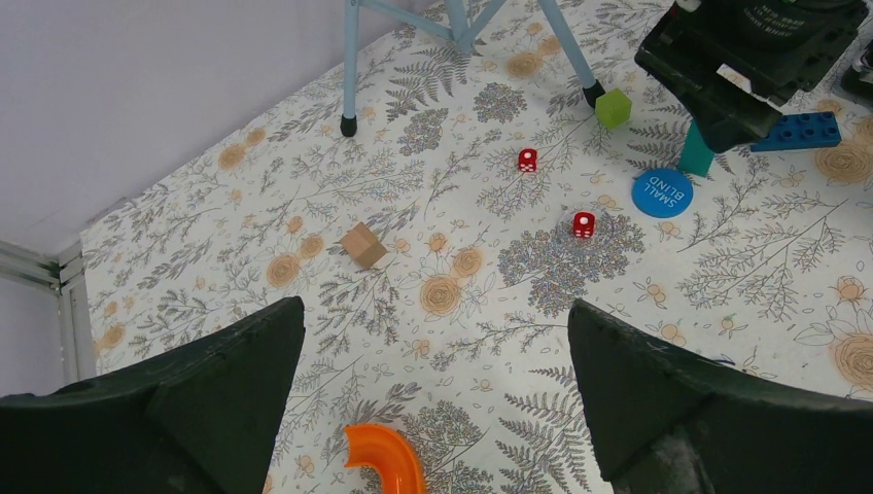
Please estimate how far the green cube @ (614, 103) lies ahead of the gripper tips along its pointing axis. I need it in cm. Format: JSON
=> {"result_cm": 30.4}
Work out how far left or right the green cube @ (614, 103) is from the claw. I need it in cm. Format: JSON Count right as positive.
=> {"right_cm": 17.2}
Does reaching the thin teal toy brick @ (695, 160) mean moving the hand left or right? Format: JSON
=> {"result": "right"}
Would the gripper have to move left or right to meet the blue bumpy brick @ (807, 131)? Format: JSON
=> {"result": "right"}
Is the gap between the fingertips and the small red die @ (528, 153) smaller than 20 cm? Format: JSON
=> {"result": false}
